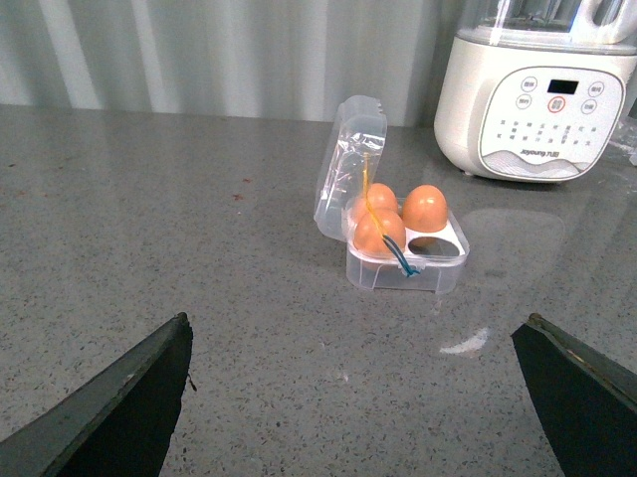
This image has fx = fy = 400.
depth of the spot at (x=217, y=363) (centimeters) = 26.0
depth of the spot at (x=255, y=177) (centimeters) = 51.6
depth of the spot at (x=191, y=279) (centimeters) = 33.2
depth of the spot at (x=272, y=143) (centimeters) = 63.7
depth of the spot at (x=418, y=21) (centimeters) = 66.0
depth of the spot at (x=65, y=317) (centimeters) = 28.8
